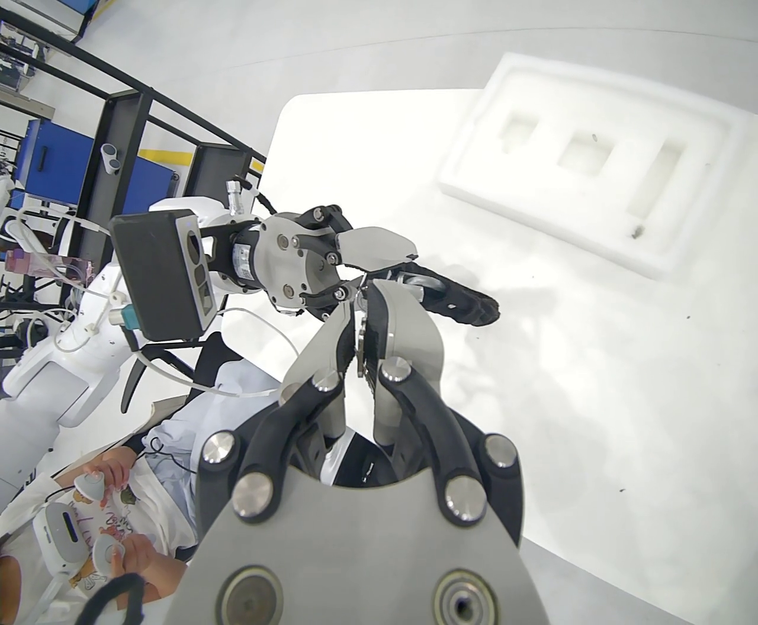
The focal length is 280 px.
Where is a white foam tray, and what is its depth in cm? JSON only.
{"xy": [612, 163], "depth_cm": 32.0}
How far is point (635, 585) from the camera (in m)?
0.297
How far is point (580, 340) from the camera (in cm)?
35.3
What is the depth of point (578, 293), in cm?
35.7
